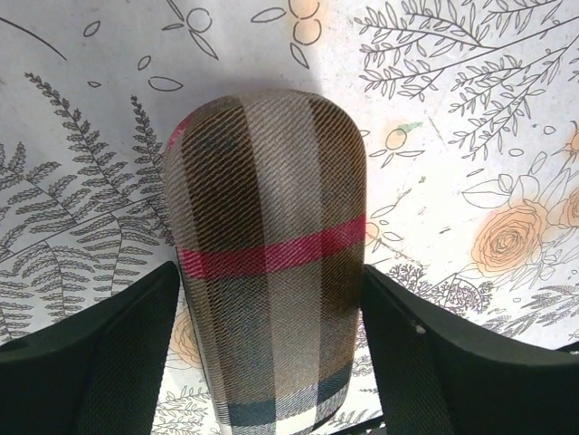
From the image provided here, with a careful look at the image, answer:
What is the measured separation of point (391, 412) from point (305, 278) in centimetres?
4.5

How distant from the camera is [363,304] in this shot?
140 mm

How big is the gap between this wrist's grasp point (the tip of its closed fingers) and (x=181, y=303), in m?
0.041

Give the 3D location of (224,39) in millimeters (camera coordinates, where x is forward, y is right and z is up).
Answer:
(115, -19, 53)

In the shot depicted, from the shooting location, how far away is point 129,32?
4.24 inches

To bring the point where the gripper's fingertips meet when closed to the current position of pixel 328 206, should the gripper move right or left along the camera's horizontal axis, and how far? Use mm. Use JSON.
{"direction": "right", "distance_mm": 20}

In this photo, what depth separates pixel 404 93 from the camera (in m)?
0.139

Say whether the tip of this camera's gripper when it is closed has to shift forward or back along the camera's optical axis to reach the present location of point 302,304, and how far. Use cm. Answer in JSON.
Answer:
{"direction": "back", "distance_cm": 2.1}

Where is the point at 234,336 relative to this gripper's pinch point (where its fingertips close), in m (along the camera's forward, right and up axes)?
(-0.022, -0.010, -0.019)

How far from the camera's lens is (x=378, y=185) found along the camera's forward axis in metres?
0.155

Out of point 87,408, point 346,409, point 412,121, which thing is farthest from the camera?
point 346,409

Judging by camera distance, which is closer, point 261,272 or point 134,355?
point 134,355

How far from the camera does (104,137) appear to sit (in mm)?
120

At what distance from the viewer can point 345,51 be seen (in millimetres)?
126

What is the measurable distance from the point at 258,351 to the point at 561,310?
19.8 cm

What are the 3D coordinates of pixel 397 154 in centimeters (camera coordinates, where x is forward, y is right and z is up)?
(15.0, 4.1, 2.4)

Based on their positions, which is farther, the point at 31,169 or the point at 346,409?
the point at 346,409

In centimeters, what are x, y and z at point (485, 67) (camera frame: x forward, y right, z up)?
(14.2, 7.0, 5.4)

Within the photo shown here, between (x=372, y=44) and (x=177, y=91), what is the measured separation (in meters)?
0.064

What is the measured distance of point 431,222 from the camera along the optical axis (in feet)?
0.564

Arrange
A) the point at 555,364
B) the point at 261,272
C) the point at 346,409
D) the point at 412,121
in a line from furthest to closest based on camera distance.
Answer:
the point at 346,409, the point at 412,121, the point at 261,272, the point at 555,364

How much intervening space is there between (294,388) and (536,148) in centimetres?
14.0

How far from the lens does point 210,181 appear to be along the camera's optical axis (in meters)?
0.105

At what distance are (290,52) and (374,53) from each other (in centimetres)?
2.9

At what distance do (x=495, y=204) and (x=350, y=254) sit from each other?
87 mm

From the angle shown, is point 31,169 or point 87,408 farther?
point 31,169

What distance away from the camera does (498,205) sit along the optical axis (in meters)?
0.177
